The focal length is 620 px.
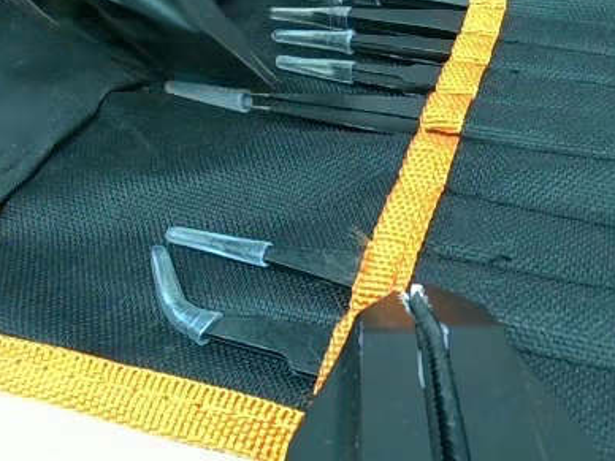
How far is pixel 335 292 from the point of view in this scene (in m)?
0.112

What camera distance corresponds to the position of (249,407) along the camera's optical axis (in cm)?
10.0

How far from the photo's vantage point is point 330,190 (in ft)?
0.422

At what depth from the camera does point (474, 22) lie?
0.526ft

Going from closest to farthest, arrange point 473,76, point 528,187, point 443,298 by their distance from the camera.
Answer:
point 443,298 → point 528,187 → point 473,76

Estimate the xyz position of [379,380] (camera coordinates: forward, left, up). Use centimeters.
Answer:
(6.8, -0.8, -1.7)

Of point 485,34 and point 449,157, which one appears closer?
point 449,157

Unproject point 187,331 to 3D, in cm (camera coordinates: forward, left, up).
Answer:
(11.1, 2.1, -1.8)

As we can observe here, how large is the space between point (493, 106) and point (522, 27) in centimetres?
3.2

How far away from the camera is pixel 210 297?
11.7 cm

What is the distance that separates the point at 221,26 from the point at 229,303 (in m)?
0.057

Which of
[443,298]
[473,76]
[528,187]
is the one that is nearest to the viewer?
[443,298]

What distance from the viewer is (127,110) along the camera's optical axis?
0.503 ft

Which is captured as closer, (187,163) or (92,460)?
(92,460)

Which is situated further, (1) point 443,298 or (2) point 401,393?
(1) point 443,298

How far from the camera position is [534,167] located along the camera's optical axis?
12.4 centimetres

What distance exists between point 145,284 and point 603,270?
8.4cm

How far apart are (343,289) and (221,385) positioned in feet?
0.089

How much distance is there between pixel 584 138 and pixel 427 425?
0.288 feet

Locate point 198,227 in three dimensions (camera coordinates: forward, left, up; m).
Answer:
(0.127, 0.022, 0.001)

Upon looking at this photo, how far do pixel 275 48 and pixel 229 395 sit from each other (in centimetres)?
9.3

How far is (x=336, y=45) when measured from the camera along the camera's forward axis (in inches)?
6.27

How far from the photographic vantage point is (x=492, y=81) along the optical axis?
146mm
